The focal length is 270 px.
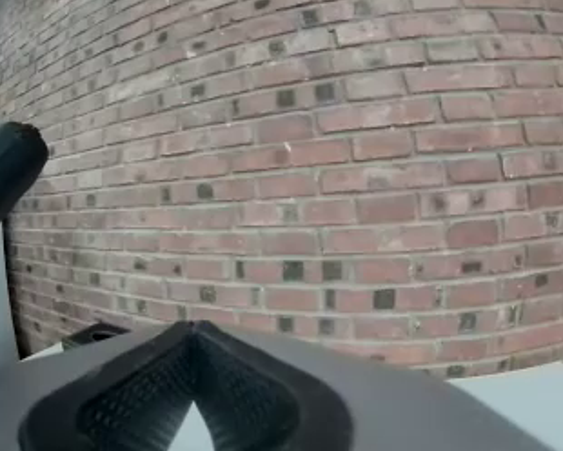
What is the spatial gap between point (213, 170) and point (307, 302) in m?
0.346

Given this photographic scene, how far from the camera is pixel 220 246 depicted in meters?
0.599

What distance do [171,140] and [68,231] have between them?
463 millimetres

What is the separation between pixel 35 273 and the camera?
71.8 cm

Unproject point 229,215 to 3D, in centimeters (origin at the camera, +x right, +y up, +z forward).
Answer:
(-11.0, 2.1, 58.8)

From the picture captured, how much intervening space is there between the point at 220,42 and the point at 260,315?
62.8 centimetres

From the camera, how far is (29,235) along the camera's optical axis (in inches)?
27.74

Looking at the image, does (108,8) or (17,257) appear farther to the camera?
(17,257)

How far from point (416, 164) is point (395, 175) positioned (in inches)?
1.85

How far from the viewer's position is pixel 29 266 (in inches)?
28.32

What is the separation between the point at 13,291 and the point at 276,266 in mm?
1071

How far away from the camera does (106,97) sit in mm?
601

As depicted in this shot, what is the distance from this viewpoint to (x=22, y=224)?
0.708m

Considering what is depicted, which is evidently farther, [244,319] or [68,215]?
[68,215]

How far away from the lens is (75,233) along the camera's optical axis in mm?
666

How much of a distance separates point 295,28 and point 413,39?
0.246 m

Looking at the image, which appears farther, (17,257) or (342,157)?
(17,257)

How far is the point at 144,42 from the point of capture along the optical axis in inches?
22.34

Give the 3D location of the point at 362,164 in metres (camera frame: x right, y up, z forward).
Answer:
(0.158, 0.113, 0.538)

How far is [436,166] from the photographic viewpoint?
51.8 cm

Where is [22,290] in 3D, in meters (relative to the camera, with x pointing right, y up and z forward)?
(-0.959, -0.292, 0.742)

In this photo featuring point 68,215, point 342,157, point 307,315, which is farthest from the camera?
point 68,215

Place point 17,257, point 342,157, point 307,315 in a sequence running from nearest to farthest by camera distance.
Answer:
point 342,157
point 307,315
point 17,257
